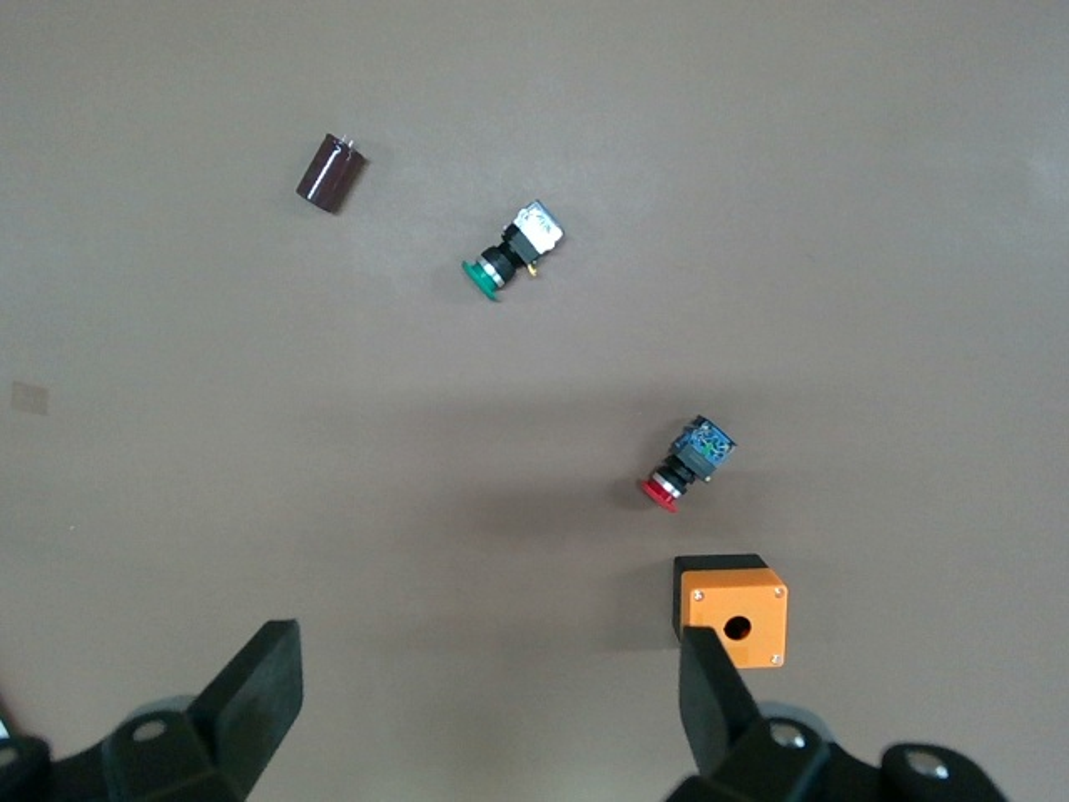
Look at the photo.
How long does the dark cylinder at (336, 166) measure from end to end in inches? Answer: 2.1 inches.
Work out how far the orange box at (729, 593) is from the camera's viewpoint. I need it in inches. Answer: 20.0 inches.
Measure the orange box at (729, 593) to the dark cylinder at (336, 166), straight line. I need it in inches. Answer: 17.6 inches.
